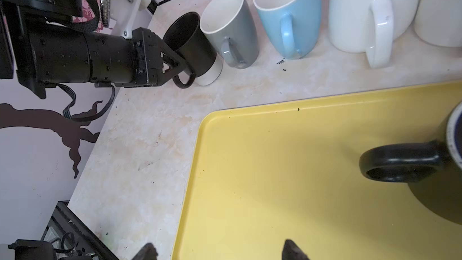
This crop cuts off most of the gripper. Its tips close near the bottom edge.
<question>Is the loop handle seen at (x=398, y=158) leftwards compared to the claw?</question>
<answer>no</answer>
<question>Quick one: lateral offset from the jaws to the yellow tray seen at (x=261, y=172)? Reply in plain English.</question>
<answer>6.3 cm to the right, approximately.</answer>
<question>Forward gap along the approach axis between gripper tips and the loop handle seen at (x=398, y=158)? Reply in plain English.</question>
<answer>Roughly 6.3 cm.</answer>
<question>Along the approach vector, what's the offset from the TCP to the yellow tray seen at (x=261, y=172)? Reply in plain English.</question>
<answer>I'd say 17.5 cm.</answer>
